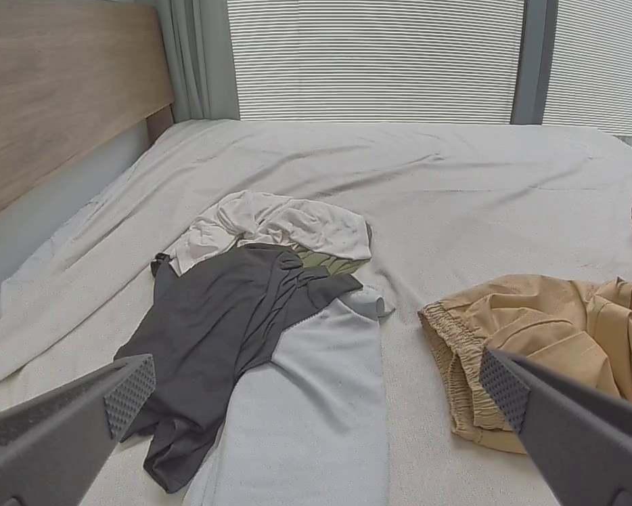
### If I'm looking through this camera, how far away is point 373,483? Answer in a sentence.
The estimated depth of point 373,483 from the camera is 293 mm.

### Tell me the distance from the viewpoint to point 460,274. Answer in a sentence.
In camera coordinates, point 460,274 has a depth of 554 mm.

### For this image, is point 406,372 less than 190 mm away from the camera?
No

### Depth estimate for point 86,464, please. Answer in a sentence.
Seen from the camera, point 86,464 lies at a depth of 63 mm.

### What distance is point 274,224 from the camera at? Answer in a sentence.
The range from the camera to point 274,224 is 591 mm.

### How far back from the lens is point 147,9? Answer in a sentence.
Looking through the camera, point 147,9 is about 982 mm away.

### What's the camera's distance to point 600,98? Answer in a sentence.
The photo places point 600,98 at a depth of 1319 mm.

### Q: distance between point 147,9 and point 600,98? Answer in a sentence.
The Euclidean distance from point 147,9 to point 600,98 measures 2058 mm.

